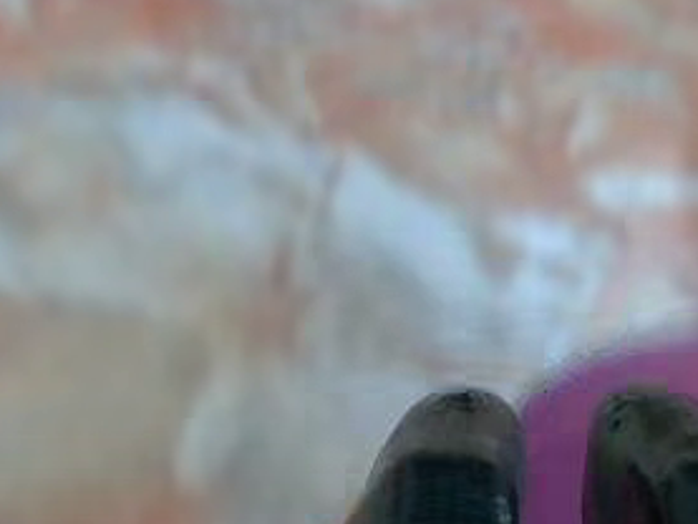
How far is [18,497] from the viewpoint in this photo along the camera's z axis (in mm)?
208

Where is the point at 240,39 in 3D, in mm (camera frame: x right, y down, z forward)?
(-29, -61, 295)

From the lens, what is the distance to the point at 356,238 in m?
0.249

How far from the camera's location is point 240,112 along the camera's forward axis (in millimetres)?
277

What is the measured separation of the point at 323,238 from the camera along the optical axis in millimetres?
249

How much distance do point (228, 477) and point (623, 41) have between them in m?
0.172

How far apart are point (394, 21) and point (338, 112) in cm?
4.1

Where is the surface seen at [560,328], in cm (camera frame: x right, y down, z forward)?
(4.8, 1.5, 23.0)

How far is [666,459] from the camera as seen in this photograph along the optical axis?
75 millimetres

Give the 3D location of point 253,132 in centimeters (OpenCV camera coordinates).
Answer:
(-2.4, -3.3, 27.2)

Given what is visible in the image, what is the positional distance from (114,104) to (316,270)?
7.7cm

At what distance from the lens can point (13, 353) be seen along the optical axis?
0.229 metres

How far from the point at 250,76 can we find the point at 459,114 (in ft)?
0.188

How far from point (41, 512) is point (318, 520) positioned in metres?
0.054

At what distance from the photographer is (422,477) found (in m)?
0.073

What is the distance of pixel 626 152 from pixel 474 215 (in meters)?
0.047

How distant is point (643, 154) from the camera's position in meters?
0.265

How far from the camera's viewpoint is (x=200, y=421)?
0.217 meters
